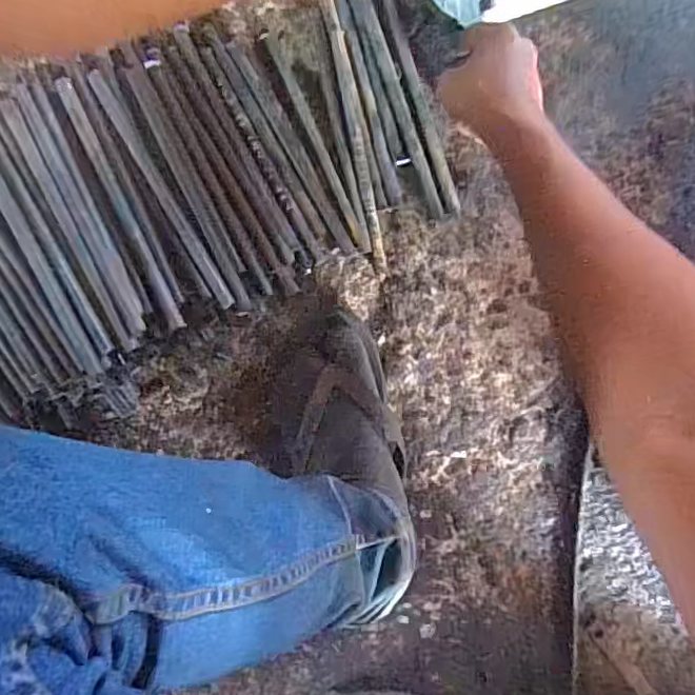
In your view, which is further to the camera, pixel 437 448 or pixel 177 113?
pixel 437 448

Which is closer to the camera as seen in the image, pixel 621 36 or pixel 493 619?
pixel 621 36

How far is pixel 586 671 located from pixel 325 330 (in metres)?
0.407

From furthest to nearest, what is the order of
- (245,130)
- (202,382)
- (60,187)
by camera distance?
(202,382), (245,130), (60,187)

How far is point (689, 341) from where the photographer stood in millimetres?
268

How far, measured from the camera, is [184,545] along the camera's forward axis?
0.802 feet

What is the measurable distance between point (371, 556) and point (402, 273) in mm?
254

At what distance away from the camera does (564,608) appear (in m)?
0.577

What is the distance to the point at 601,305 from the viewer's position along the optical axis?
12.00 inches

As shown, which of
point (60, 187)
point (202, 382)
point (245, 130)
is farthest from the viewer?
point (202, 382)

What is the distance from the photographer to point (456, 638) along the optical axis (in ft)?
1.912

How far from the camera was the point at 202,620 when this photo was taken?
9.78 inches

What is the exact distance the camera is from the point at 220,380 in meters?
0.562

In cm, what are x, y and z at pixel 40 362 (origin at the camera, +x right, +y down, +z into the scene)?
(-24.2, 1.2, 46.8)

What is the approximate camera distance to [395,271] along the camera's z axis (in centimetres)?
55.0

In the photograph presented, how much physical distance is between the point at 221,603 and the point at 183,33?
0.451m

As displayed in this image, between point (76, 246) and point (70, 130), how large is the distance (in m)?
0.091

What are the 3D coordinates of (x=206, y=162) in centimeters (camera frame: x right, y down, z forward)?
(-11.5, -15.1, 48.5)

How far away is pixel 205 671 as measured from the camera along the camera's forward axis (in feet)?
0.897

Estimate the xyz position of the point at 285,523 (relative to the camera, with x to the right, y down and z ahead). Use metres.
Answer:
(-0.035, 0.100, 0.336)

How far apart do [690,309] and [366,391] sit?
29.1cm

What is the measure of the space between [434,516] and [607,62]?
44.3 centimetres

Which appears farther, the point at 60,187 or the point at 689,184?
the point at 689,184
